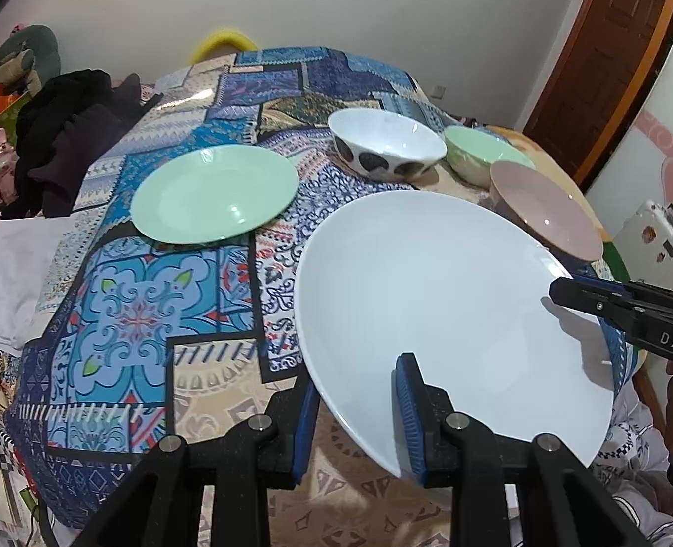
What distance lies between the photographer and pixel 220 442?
0.066 metres

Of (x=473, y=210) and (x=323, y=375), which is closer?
(x=323, y=375)

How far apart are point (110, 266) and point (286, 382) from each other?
0.197m

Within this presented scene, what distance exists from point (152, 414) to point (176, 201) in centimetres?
22.1

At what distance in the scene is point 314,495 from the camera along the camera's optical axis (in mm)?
128

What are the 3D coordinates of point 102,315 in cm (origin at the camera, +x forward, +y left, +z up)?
(18.8, 18.7, -3.0)

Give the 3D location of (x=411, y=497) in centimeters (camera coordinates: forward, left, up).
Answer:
(12.8, -3.8, -12.0)

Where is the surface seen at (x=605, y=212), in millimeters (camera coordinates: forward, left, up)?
(930, -1167, 289)

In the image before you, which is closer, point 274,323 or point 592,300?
point 592,300

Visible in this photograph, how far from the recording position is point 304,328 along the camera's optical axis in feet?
0.373

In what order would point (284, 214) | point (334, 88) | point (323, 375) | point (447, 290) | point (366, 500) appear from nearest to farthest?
point (323, 375), point (366, 500), point (447, 290), point (284, 214), point (334, 88)

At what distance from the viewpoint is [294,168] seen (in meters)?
0.324

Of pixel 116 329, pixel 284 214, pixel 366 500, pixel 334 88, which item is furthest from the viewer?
pixel 334 88

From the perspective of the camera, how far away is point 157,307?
0.671 ft

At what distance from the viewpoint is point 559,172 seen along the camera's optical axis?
0.401 meters

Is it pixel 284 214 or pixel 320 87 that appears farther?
pixel 320 87

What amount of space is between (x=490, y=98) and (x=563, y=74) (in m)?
0.627

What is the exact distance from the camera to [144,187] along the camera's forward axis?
0.285 meters

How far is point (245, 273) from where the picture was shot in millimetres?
234

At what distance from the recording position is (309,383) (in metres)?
0.099

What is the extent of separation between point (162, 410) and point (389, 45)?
1.798 meters

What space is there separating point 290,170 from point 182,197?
0.125 metres

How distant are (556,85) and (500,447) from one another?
8.127ft
